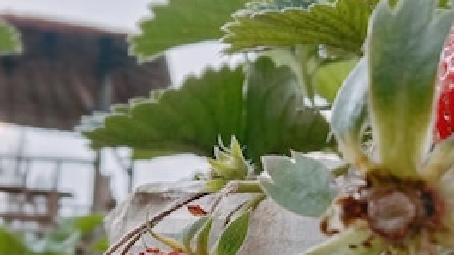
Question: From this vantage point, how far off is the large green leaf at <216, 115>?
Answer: 36.8 cm

